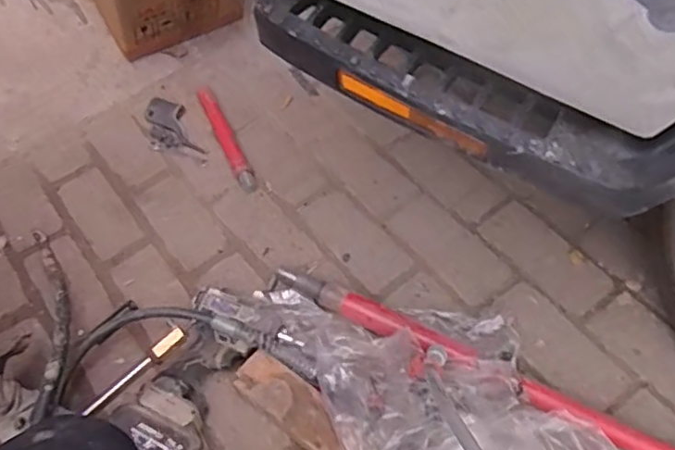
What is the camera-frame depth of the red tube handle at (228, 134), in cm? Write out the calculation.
Edge pixels: (202, 89), (252, 191)
Physical size across the line of sight: about 20.0 cm
Apparent size = sqrt((252 - 202)^2 + (191 - 89)^2) = 114 px
Focal length: about 620 px
Distance from the camera = focal length * physical size / apparent size = 620 * 20.0 / 114 = 108.8 cm
